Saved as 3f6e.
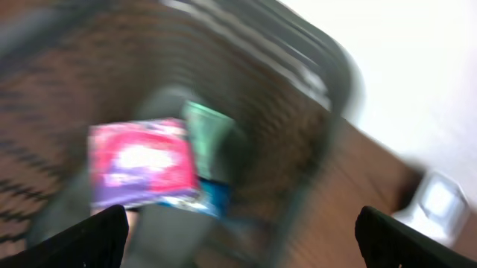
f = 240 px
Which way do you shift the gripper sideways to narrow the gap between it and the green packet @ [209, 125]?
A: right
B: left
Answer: B: left
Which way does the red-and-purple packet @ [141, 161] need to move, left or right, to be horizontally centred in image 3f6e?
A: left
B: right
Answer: B: right
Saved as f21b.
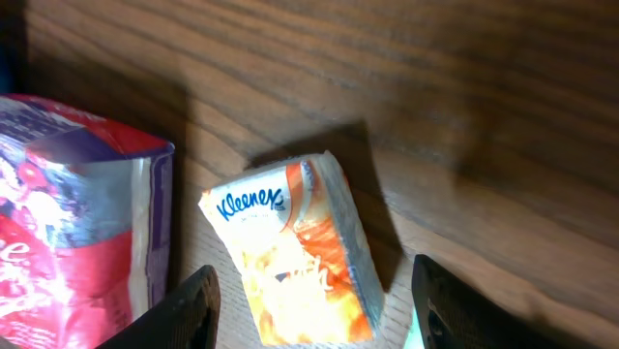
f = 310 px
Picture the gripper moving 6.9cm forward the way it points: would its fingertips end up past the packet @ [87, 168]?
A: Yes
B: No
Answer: A: Yes
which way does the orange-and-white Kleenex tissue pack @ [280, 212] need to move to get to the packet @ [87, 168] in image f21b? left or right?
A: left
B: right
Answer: A: left
